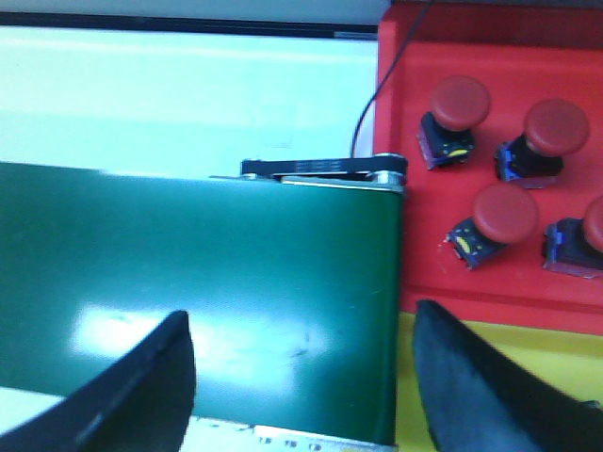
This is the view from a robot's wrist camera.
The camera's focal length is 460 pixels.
- Need to align with the red tray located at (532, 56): what's my horizontal and vertical correction? I need it in meters. Use signs: + is left and down.
= -0.19, -0.06
- Please report the distance between the lens and the red tray. I need it in meters.
= 0.39
